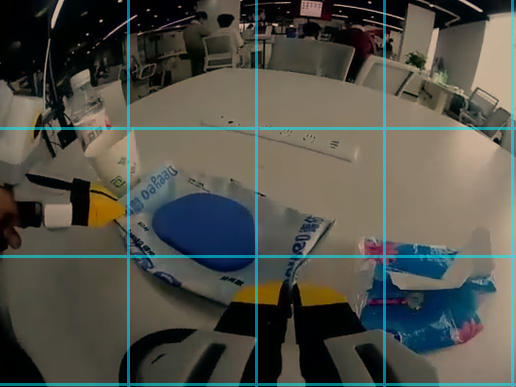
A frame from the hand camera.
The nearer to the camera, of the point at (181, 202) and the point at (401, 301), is the point at (401, 301).
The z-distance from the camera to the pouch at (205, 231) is nineteen centimetres.
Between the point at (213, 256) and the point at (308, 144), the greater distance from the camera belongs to the point at (308, 144).
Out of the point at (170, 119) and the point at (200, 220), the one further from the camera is the point at (170, 119).
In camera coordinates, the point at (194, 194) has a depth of twenty-three centimetres.
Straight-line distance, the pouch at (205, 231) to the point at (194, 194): five centimetres.
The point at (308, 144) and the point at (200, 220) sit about twenty-one centimetres from each other.
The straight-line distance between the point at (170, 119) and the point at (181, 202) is thirty-one centimetres.
